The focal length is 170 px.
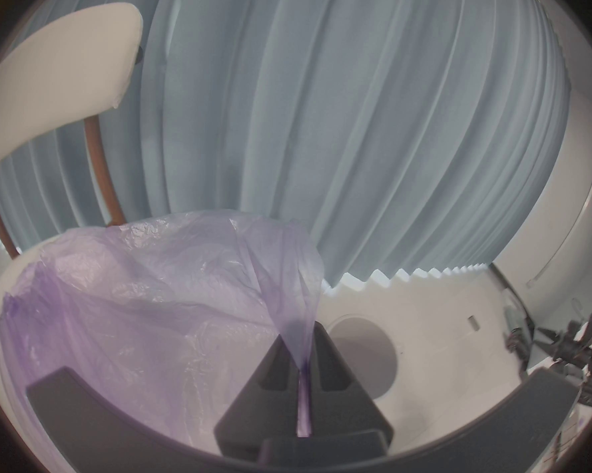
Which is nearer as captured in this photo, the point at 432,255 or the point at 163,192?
the point at 163,192

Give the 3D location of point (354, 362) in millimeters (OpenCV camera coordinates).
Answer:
(194, 427, 484)

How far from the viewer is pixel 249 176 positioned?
35.0 cm

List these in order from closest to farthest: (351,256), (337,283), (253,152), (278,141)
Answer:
(253,152) → (278,141) → (351,256) → (337,283)

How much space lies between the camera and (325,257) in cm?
69.8

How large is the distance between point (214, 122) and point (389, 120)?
1.449 ft

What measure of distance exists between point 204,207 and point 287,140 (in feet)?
0.94

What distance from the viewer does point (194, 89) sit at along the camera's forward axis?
0.23 meters

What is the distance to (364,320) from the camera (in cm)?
42.8

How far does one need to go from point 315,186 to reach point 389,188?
0.719 ft

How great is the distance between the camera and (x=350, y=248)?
615 millimetres

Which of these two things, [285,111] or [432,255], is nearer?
[285,111]

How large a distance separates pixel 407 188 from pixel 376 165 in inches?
6.66

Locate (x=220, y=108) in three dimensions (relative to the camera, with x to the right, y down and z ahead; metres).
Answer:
(-0.171, -0.288, 0.316)

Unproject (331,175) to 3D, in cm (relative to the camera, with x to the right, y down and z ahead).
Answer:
(8.7, -15.1, 40.8)

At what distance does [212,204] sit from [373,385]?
2.221ft

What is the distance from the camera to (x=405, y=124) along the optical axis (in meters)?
0.35

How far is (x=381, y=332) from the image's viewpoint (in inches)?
16.13

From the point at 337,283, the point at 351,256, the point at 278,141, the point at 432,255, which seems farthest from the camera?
the point at 432,255

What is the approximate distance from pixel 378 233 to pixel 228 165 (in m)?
0.57

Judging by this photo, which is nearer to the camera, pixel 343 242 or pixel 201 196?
pixel 201 196

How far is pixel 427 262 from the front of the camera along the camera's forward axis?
3.029 ft

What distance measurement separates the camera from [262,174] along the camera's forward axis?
15.24 inches
